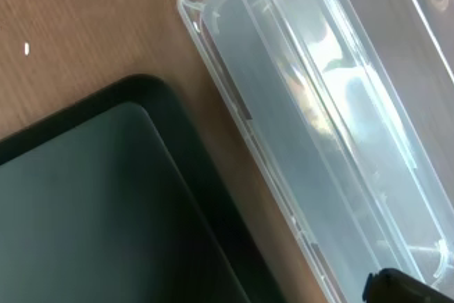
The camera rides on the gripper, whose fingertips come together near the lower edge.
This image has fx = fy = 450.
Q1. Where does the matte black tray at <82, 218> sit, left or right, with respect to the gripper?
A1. Left

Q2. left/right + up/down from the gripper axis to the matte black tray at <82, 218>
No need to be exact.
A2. 5 cm left, then 10 cm down

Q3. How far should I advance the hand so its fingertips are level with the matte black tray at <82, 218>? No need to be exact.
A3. 17 cm

